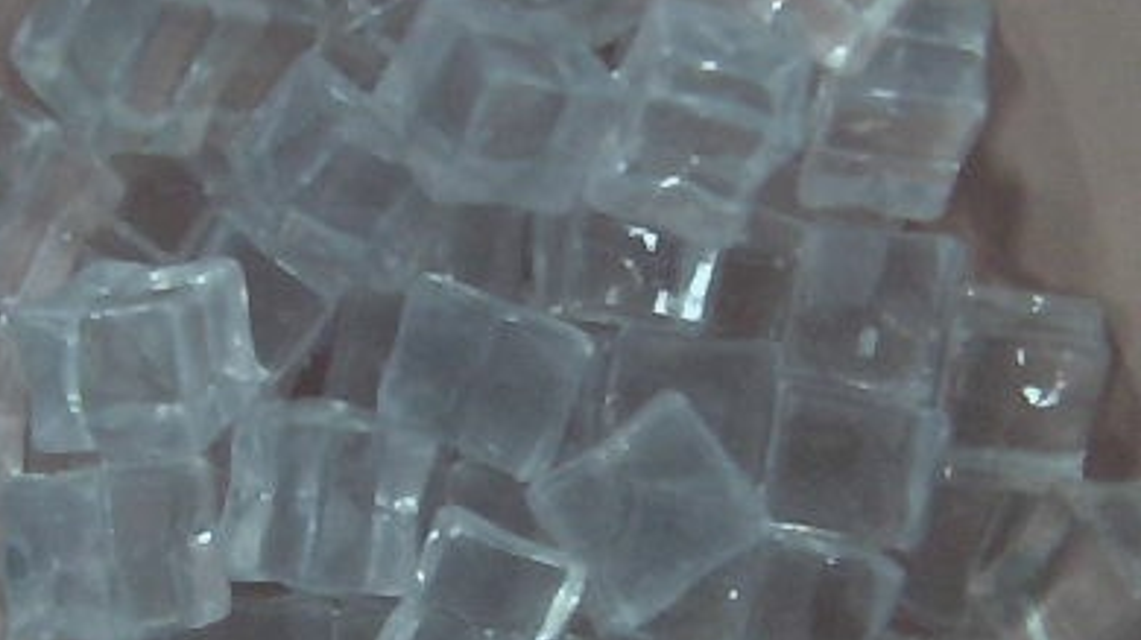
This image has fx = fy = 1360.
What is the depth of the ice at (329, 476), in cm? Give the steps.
Physical span ≈ 2.4 cm
Opposite edges: (310, 588), (342, 403)
Apparent span = √((342 - 310)² + (588 - 403)²) = 188 px
Depth = focal length × physical span / apparent span = 1360 × 2.4 / 188 = 17.4 cm
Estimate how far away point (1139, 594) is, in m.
0.17
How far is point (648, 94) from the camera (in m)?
0.17
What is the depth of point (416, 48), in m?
0.17
